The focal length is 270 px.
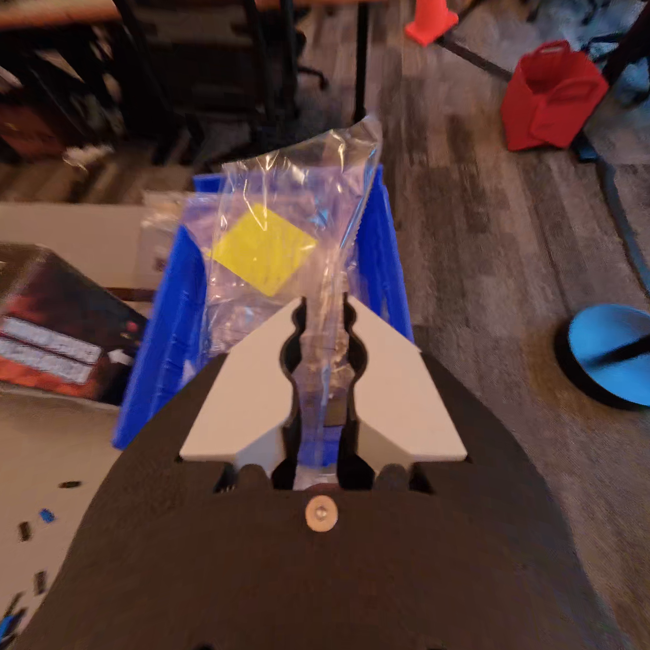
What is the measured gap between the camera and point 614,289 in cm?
110.6

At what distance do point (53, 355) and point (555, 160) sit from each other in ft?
6.89

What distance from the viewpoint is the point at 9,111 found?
1.57m

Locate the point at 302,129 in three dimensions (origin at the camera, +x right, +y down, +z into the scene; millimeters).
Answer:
(-146, -1250, 1744)

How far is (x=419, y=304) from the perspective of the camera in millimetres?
1145

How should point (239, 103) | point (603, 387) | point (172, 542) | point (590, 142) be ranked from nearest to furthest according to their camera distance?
point (172, 542)
point (603, 387)
point (239, 103)
point (590, 142)

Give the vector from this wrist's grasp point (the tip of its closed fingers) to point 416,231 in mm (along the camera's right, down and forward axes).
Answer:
(442, -436, 1165)

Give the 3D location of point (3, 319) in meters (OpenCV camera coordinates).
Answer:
(-0.157, -0.003, 0.134)

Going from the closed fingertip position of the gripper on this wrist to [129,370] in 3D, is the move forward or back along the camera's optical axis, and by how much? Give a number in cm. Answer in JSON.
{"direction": "forward", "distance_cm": 5.8}

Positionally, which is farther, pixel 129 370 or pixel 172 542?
pixel 129 370

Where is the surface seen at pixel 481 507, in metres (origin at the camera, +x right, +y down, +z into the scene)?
(0.031, 0.036, 0.054)

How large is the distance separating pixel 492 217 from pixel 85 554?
162.9 cm

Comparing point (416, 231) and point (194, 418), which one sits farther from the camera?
point (416, 231)

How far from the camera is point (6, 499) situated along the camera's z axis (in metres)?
0.27

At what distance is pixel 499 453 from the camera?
0.209ft

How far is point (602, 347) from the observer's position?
947 mm

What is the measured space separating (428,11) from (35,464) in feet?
10.62

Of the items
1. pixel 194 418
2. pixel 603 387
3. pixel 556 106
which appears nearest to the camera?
pixel 194 418

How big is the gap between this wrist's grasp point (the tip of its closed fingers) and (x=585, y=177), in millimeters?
1954

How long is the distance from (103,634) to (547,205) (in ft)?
5.93

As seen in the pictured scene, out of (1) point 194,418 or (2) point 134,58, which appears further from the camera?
(2) point 134,58

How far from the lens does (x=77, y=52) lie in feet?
5.00

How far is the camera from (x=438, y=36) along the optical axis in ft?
7.23

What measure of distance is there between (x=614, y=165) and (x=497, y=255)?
90.7 centimetres

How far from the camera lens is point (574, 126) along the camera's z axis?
4.527ft

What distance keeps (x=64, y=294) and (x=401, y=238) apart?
1.32 m

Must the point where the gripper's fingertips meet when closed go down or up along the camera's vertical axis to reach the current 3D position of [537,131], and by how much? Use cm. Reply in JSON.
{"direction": "up", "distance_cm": 98.1}
